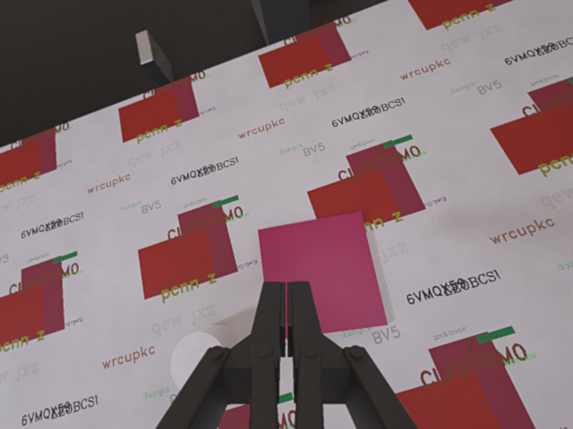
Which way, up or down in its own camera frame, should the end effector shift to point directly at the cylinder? down
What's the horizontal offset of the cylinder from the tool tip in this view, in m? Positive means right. -0.066
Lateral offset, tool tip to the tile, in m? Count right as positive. 0.035
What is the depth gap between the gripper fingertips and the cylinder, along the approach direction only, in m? 0.038
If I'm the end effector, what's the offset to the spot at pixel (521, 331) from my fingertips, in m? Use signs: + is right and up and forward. (0.174, -0.065, 0.044)
